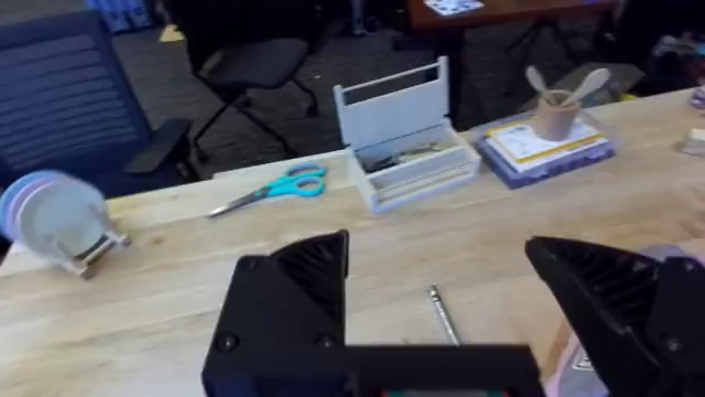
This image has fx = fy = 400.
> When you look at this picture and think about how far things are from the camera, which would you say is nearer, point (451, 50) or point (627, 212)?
point (627, 212)
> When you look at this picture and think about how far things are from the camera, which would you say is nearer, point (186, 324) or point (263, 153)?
point (186, 324)
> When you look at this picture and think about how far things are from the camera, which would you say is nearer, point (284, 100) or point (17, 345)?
point (17, 345)
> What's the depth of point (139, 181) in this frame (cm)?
103.0 centimetres
